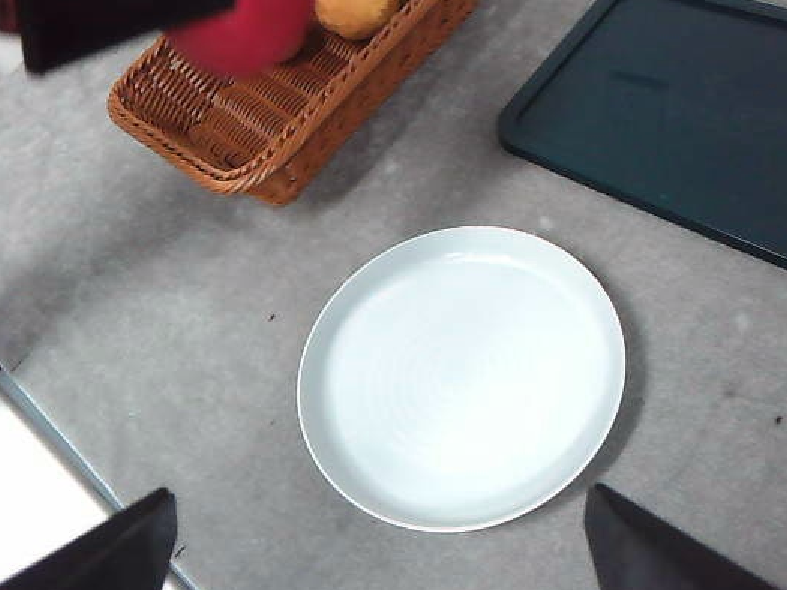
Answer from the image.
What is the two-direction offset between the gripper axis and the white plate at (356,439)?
Left by 1.5cm, down by 12.1cm.
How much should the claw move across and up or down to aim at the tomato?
Left by 5.2cm, up by 9.4cm.
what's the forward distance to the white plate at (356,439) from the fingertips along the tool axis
Around 24.1cm.
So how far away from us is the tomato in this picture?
Around 27.0cm.
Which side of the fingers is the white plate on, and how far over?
Left by 1.5cm.
